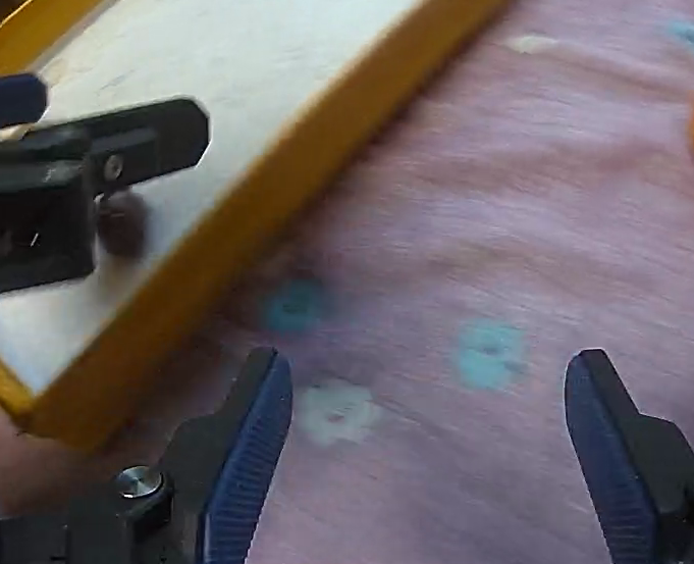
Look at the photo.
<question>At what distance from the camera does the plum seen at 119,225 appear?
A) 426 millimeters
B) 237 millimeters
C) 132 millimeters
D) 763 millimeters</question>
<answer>B</answer>
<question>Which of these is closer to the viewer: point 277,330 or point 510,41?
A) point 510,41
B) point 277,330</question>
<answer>B</answer>
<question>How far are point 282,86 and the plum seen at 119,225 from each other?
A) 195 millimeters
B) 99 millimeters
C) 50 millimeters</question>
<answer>B</answer>
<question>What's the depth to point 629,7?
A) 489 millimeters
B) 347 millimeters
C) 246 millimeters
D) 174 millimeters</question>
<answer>C</answer>
